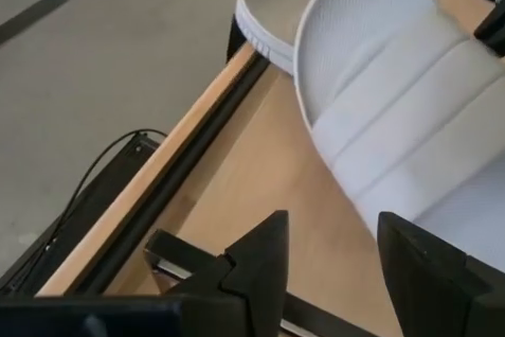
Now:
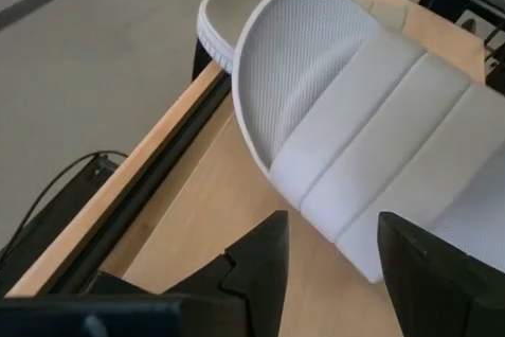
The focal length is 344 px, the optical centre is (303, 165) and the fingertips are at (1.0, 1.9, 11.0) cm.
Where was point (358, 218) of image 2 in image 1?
[377, 184]
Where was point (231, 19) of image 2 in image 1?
[266, 5]
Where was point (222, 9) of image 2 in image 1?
out of view
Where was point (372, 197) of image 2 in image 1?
[391, 167]
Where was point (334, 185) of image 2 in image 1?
[361, 152]
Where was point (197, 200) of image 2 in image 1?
[235, 175]
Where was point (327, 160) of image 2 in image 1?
[356, 132]
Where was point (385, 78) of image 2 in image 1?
[420, 61]
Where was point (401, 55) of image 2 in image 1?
[441, 40]
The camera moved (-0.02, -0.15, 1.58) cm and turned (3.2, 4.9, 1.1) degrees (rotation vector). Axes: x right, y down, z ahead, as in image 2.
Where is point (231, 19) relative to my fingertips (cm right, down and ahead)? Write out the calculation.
Match in image 1: (266, 5)
Lens distortion: small
With the camera's turn undone = (266, 5) rotated by (-3.2, -4.9, -1.1) degrees = (234, 27)
Parallax in y = 27 - 19 = 8 px, too small to triangulate
Depth by eye ≈ 22.8 cm
Right of the camera = (x - centre x) * depth / focal length = (231 - 303) * 22.8 / 344 = -4.8 cm
Down from the camera = (y - centre y) * depth / focal length = (19 - 165) * 22.8 / 344 = -9.7 cm
From the fingertips = (right, down, depth) - fingertips = (-4.8, -9.7, 22.8) - (1.0, 1.9, 11.0) = (-5.8, -11.6, 11.8) cm
Between the fingers? no
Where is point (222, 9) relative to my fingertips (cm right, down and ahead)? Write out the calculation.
Match in image 1: out of view, so can't triangulate
Depth by eye ≈ 23.1 cm
Right of the camera = (x - centre x) * depth / focal length = (222 - 303) * 23.1 / 344 = -5.4 cm
Down from the camera = (y - centre y) * depth / focal length = (9 - 165) * 23.1 / 344 = -10.5 cm
From the fingertips = (right, down, depth) - fingertips = (-5.4, -10.5, 23.1) - (1.0, 1.9, 11.0) = (-6.4, -12.4, 12.1) cm
Between the fingers? no
